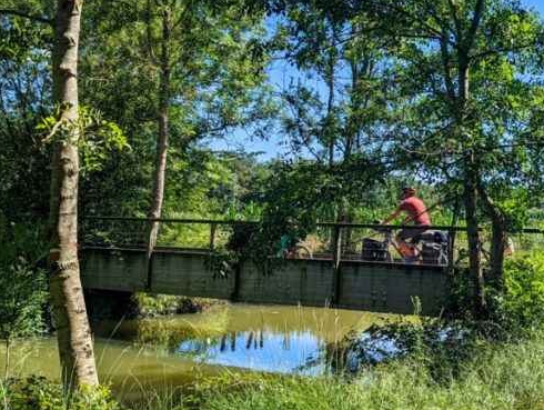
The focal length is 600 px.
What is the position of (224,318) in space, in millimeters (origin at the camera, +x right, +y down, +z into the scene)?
(-1456, 3741, 20993)

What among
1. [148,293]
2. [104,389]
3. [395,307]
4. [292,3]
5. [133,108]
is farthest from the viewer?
[133,108]

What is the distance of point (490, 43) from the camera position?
8910 millimetres

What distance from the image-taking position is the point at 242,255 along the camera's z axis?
8.50 meters

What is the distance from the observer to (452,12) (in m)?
8.79

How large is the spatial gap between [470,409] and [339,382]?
51.6 inches

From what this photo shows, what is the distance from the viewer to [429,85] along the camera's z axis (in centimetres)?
903

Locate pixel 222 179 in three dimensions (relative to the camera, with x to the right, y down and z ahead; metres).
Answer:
(-1.77, -1.02, 23.37)

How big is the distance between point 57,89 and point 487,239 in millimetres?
6516

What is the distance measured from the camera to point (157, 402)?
952 centimetres

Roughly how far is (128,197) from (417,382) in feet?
48.1

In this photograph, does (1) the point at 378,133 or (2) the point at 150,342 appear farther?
(2) the point at 150,342

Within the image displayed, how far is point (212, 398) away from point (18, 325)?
206 cm

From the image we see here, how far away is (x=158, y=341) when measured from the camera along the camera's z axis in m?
16.1

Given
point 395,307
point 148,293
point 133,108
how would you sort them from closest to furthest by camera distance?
point 395,307
point 148,293
point 133,108

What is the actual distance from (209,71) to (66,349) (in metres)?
14.2

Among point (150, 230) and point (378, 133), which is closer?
point (378, 133)

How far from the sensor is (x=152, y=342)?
622 inches

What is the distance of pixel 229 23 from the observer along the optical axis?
16.9m

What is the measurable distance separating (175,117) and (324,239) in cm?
711

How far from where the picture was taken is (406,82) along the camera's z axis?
9.26 metres

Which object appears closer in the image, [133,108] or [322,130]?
[322,130]

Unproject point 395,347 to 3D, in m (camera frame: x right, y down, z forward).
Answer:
(1.79, 2.02, 8.55)
